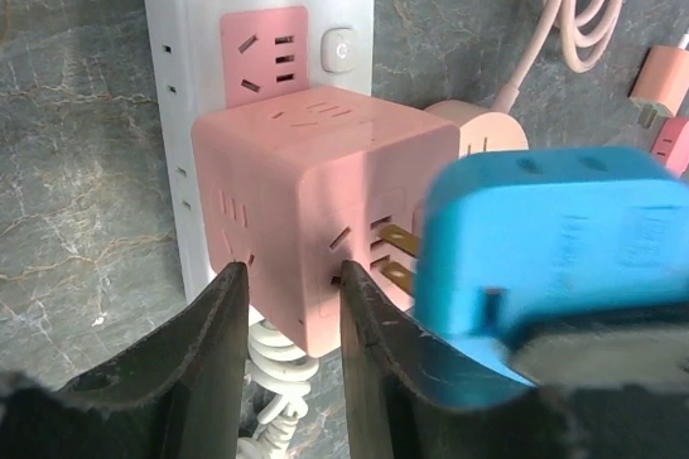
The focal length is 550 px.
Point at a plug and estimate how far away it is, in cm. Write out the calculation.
Location: (669, 69)
Endpoints: (639, 76), (684, 96)
Apparent size = sqrt((684 - 639)^2 + (96 - 76)^2) = 49 px
Real size ≈ 3.8 cm
Distance from the camera = focal length * real size / apparent size = 550 * 3.8 / 49 = 42.7 cm
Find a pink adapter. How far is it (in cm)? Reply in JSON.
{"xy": [323, 158], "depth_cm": 13.5}
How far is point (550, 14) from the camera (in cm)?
28.7
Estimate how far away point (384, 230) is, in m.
0.152
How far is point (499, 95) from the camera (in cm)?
29.7
